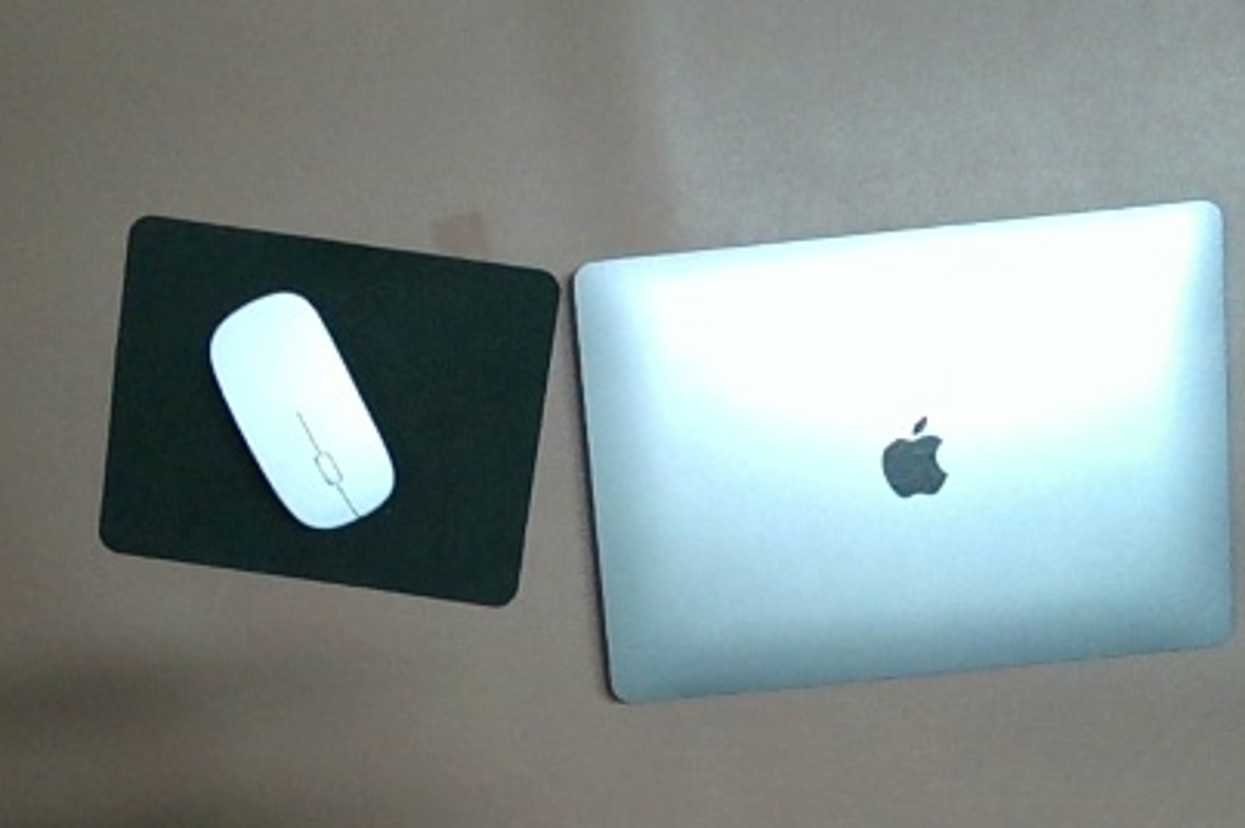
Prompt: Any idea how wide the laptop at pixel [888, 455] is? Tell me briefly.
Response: Maybe 8.2 inches.

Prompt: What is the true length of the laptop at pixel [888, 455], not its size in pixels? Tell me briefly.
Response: It's about 11.9 inches long.

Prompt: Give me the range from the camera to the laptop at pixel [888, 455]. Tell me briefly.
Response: The depth is 22.3 inches.

